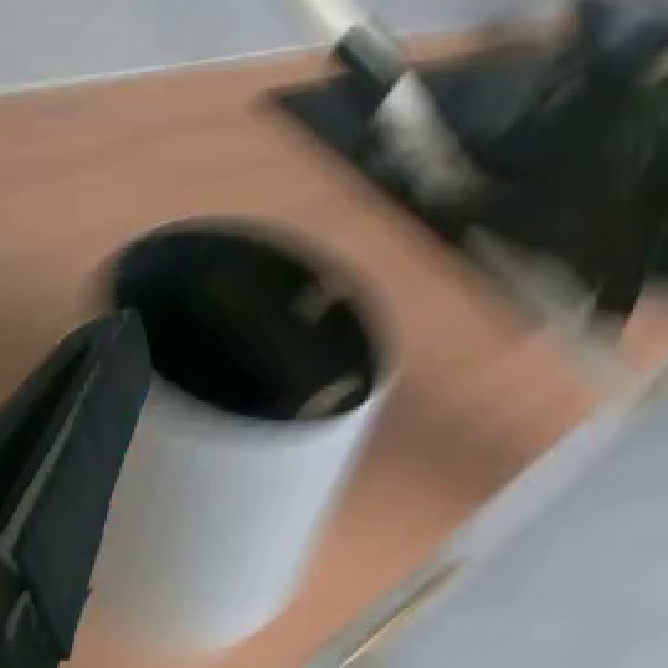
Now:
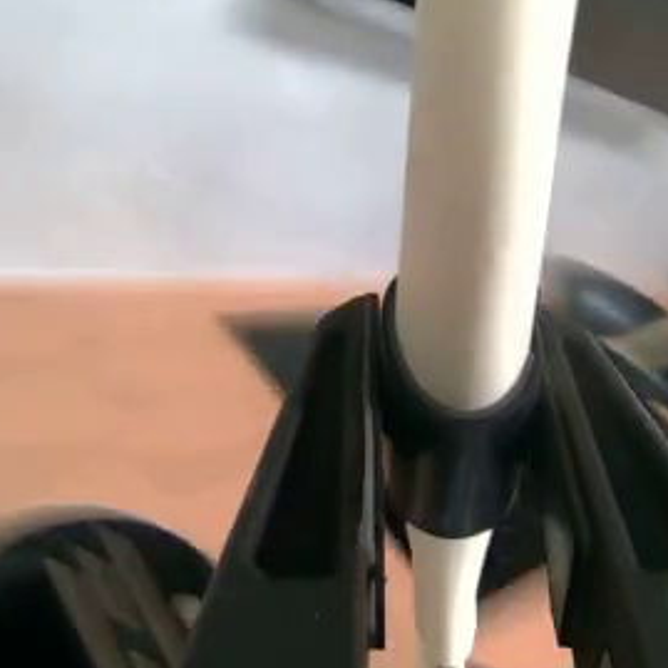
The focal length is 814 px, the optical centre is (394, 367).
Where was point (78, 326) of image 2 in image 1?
[109, 129]
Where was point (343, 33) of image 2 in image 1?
out of view
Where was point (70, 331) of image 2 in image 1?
[104, 135]
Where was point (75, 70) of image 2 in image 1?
out of view
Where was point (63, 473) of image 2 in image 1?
hidden
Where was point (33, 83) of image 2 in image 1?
out of view
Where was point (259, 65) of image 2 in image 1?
out of view
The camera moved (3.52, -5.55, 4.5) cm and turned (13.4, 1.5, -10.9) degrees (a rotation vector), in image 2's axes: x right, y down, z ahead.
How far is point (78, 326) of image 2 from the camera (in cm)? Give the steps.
In image 1: (109, 129)
Lens distortion: small
With the camera's turn undone = (109, 129) rotated by (-13.4, -1.5, 10.9) degrees = (130, 275)
Shift in x = 130 - 78 = 52 px
Pixels from centre = 130 - 394 = -264 px
Depth = (focal length * move right - pixels from centre * move ahead) / shift = (814 * 3.52 - (-264) * 4.5) / 52 = (2865.28 - (-1188)) / 52 = 4053.28 / 52 = 77.9 cm
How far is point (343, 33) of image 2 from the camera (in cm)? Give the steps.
In image 1: out of view, so can't triangulate
Estimated depth ~ 84.1 cm
